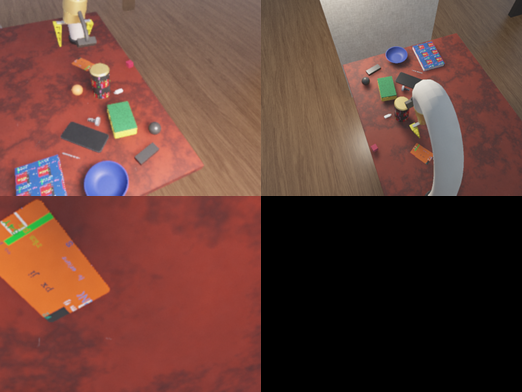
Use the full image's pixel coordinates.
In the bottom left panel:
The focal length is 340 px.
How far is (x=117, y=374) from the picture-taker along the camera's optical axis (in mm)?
312

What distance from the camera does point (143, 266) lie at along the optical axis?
0.24 m

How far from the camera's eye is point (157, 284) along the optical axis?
253mm

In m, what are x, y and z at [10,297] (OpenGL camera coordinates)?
(-0.085, -0.002, -0.235)

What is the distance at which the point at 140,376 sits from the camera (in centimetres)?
32.1

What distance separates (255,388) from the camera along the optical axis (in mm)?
372

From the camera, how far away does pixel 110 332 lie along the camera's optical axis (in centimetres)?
27.6

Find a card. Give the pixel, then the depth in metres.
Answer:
[40, 261], 0.220 metres

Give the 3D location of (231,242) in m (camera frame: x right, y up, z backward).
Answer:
(0.071, 0.037, -0.241)

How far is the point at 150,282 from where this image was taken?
251 mm

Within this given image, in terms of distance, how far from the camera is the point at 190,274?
25.2 centimetres

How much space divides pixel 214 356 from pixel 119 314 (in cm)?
11.3
